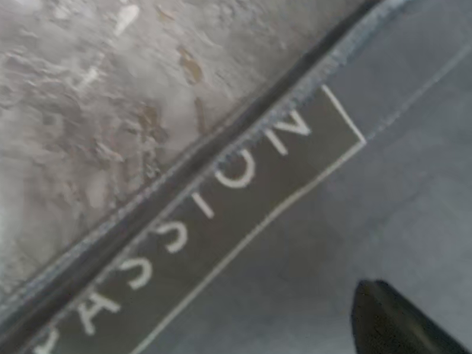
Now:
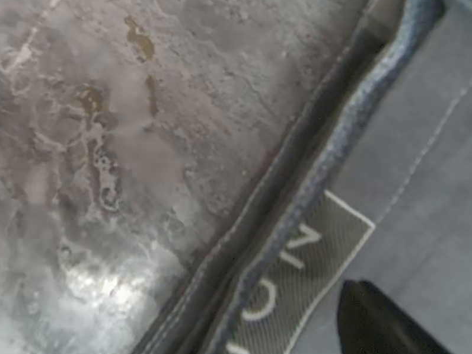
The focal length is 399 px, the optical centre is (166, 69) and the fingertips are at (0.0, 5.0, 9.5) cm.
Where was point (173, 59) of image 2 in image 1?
[219, 83]
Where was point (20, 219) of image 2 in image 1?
[82, 220]
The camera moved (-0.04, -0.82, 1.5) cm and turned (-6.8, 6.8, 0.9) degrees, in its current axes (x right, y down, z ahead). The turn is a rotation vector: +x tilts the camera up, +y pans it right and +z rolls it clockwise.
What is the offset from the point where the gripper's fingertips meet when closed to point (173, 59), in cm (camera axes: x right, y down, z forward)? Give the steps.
In image 1: (219, 83)
Lens distortion: small
With the camera's turn undone = (219, 83) rotated by (6.8, -6.8, -0.9) degrees = (171, 35)
Disparity in y = 35 − 59 = -24 px
Pixels from centre = 35 − 69 = -34 px
Depth = (focal length × move down − pixels from centre × move ahead) / disparity = (399 × (-0.82) − (-34) × 1.5) / (-24) = (-327.18 − (-51)) / (-24) = -276.18 / (-24) = 11.5 cm
Right of the camera = (x − centre x) × depth / focal length = (173 − 166) × 11.5 / 399 = 0.2 cm
Down from the camera = (y − centre y) × depth / focal length = (59 − 69) × 11.5 / 399 = -0.3 cm
From the fingertips = (right, down, depth) − fingertips = (0.2, -0.3, 11.5) − (0.0, 5.0, 9.5) = (0.2, -5.3, 2.0) cm
Would closing now pinch that exact spot? no
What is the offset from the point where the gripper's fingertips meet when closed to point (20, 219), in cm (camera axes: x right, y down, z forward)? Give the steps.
In image 1: (82, 220)
Lens distortion: small
With the camera's turn undone = (82, 220) rotated by (6.8, -6.8, -0.9) degrees = (37, 173)
Disparity in y = 173 − 219 = -46 px
Pixels from centre = 173 − 69 = 104 px
Depth = (focal length × move down − pixels from centre × move ahead) / disparity = (399 × (-0.82) − 104 × 1.5) / (-46) = (-327.18 − 156) / (-46) = -483.18 / (-46) = 10.5 cm
Right of the camera ≈ -3.8 cm
Down from the camera ≈ 3.7 cm
From the fingertips = (right, down, depth) − fingertips = (-3.8, 3.7, 10.5) − (0.0, 5.0, 9.5) = (-3.8, -1.3, 1.0) cm
Would closing now pinch that exact spot? maybe
